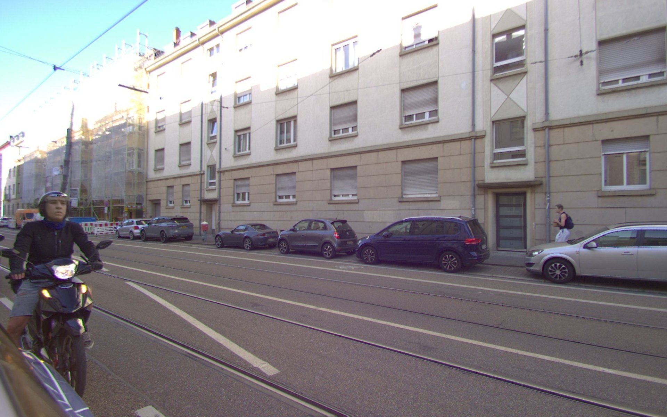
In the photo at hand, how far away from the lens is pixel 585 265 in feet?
27.4

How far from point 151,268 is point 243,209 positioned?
12695 mm

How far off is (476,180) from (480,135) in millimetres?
1710

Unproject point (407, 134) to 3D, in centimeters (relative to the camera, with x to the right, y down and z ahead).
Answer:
(354, -318, 1554)

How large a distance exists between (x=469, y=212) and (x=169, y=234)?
16974 mm

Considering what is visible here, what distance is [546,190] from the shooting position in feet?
39.9

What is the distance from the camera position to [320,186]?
18.6m

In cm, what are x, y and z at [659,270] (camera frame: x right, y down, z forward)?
(722, 135, 755)

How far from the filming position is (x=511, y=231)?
1334cm

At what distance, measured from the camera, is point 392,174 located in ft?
52.2

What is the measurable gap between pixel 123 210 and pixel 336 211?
24.5 meters

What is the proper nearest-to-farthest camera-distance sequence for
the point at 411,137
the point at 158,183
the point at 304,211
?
the point at 411,137, the point at 304,211, the point at 158,183

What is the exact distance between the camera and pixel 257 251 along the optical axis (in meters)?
16.3

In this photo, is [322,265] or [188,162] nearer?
[322,265]

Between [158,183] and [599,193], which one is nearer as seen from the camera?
[599,193]

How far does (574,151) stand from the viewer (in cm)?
1170

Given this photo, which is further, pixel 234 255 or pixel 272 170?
pixel 272 170

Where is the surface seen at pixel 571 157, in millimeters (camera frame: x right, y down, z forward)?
(8241, -1642, 11750)

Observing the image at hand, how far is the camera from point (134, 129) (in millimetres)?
31268

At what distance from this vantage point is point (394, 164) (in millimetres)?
15886

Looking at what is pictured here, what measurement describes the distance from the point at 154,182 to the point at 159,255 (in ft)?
62.6

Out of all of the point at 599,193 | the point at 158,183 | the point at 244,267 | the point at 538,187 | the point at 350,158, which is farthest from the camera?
the point at 158,183

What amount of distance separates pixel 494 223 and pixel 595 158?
12.3 feet
